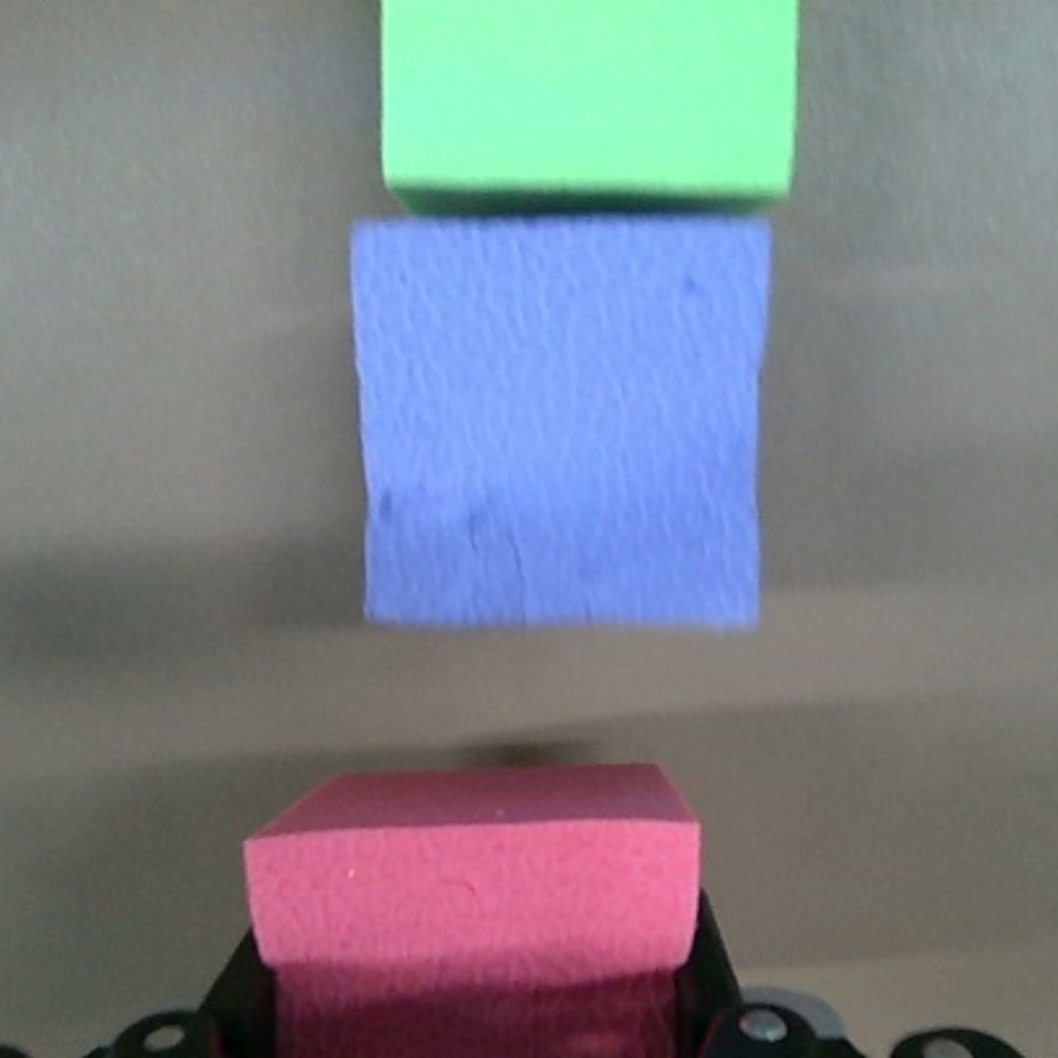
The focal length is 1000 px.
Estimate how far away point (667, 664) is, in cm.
21.1
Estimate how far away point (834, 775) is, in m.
0.219
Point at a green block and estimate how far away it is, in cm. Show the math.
Position in the image: (563, 76)
Edge pixels: (383, 77), (793, 77)
Size in pixels = 793 - 383 = 410 px
Real size ~ 5.6 cm
Distance = focal length * real size / size in pixels = 1000 * 5.6 / 410 = 13.7 cm
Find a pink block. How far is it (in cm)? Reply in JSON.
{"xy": [478, 932], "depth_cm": 12.5}
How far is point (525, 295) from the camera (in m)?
0.141
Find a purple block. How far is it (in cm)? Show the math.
Position in the image: (563, 367)
Edge pixels: (562, 220), (562, 623)
Size in pixels = 623 - 220 = 403 px
Real size ~ 5.8 cm
Distance = focal length * real size / size in pixels = 1000 * 5.8 / 403 = 14.4 cm
